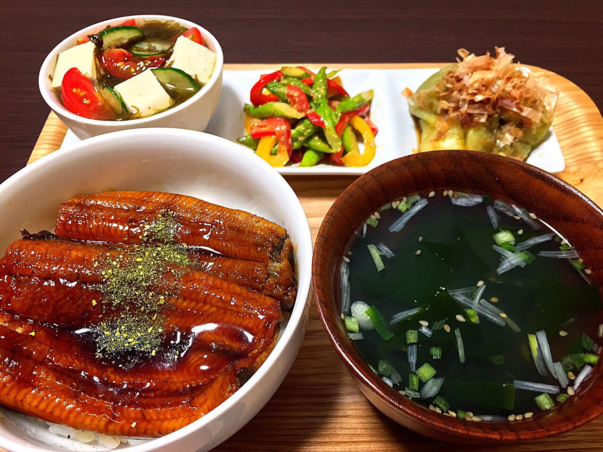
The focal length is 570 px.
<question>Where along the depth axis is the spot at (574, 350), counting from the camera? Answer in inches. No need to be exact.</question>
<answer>8 in</answer>
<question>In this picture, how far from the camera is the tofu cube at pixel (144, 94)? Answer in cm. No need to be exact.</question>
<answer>31 cm</answer>
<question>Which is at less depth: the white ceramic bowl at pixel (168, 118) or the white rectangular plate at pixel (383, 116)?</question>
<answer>the white ceramic bowl</answer>
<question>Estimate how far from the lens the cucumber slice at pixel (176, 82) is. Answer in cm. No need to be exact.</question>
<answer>32 cm</answer>
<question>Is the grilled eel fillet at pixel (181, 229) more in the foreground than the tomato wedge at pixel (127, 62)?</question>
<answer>yes</answer>
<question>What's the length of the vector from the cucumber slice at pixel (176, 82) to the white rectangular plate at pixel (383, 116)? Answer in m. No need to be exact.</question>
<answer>0.13 m</answer>
